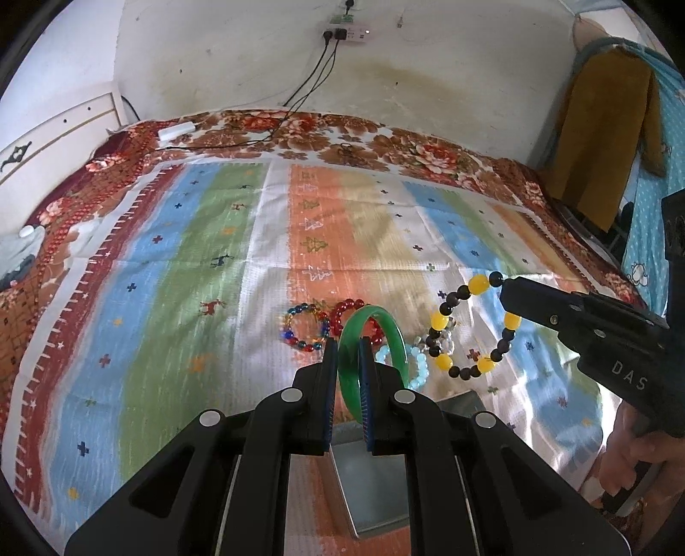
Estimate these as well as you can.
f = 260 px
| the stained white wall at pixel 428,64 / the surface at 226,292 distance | 113.5 centimetres |
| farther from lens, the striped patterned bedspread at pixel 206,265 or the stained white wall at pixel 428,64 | The stained white wall |
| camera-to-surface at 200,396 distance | 21.2 centimetres |
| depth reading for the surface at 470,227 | 61.7 centimetres |
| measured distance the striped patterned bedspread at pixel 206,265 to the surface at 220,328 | 11.6 centimetres |
